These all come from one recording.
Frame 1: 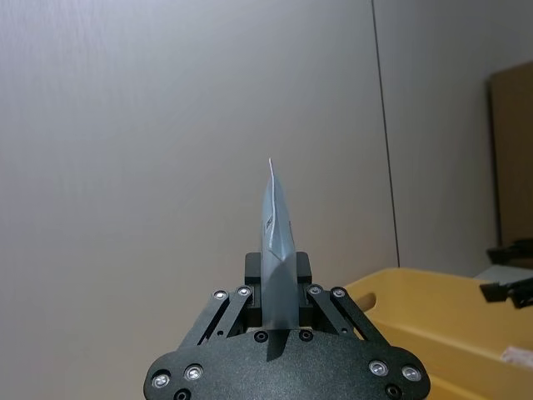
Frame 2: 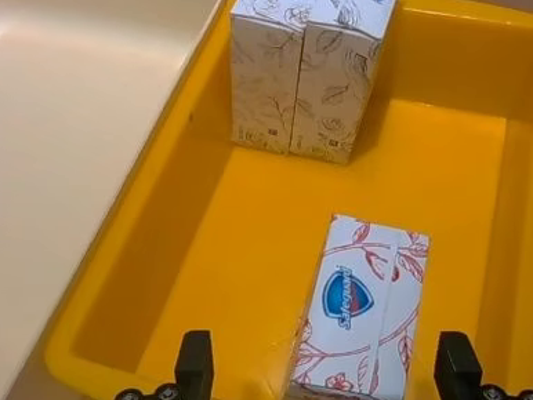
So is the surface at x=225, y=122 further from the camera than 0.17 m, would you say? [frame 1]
Yes
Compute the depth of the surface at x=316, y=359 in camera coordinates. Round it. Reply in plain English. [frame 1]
The surface at x=316, y=359 appears at a camera distance of 0.12 m.
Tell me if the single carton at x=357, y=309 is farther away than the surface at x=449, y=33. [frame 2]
No
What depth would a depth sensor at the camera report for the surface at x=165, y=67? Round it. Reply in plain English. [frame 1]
In camera coordinates, the surface at x=165, y=67 has a depth of 0.39 m.
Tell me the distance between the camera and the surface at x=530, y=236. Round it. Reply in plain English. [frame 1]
Judging by eye, the surface at x=530, y=236 is 0.81 m from the camera.
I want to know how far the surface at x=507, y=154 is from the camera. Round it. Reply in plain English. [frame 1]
The image puts the surface at x=507, y=154 at a depth of 0.83 m.
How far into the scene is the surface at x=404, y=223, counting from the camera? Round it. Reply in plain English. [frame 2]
The surface at x=404, y=223 appears at a camera distance of 0.30 m.
